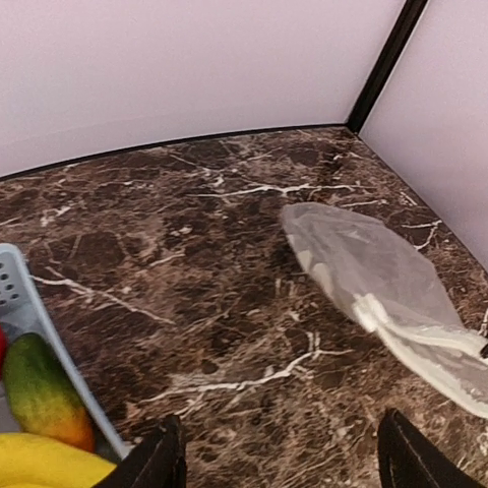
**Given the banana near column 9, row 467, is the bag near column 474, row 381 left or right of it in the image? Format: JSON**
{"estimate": "right"}

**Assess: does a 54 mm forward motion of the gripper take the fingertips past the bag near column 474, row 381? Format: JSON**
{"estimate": false}

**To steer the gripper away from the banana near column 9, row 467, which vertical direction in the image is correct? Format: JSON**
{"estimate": "up"}

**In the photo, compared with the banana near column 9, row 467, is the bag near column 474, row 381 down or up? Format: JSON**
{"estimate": "up"}

